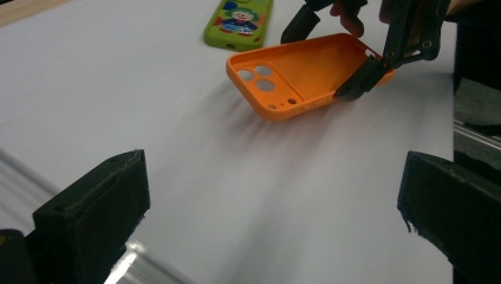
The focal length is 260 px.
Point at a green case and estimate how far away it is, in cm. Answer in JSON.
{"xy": [235, 28], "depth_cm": 33.2}
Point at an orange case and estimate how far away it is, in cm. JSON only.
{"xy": [287, 76], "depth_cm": 23.1}
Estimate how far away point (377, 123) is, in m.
0.270
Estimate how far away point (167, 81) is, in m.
0.272
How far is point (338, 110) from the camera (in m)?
0.275
